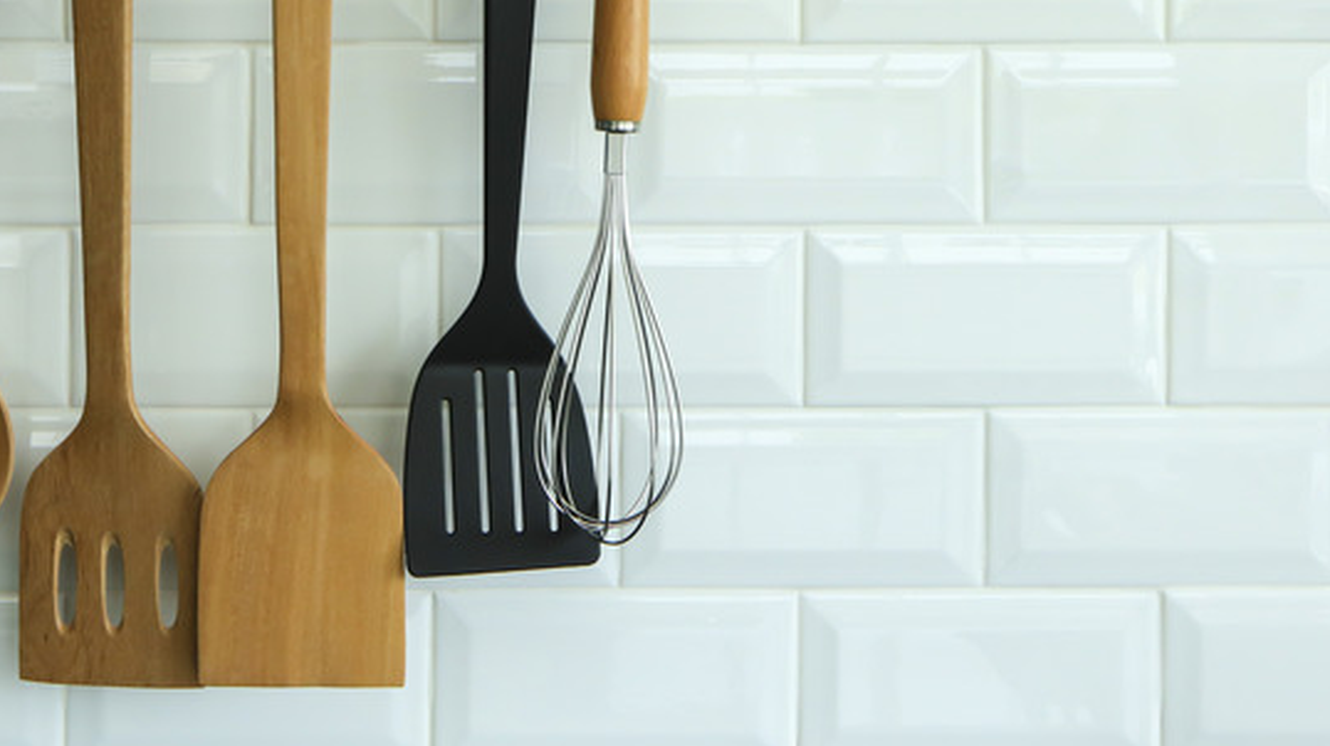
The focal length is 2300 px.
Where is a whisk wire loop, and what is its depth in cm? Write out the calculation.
Position in the image: (656, 406)
Edge pixels: (611, 544), (616, 134)
Size in the image = sqrt((616 - 611)^2 + (544 - 134)^2) = 410 px
Real size ≈ 16.9 cm
Distance from the camera = focal length * real size / size in the image = 2300 * 16.9 / 410 = 94.8 cm
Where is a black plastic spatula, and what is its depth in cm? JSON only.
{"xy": [498, 327], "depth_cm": 93.3}
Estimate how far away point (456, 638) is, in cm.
96.0
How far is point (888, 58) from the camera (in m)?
0.959
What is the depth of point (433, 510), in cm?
93.2
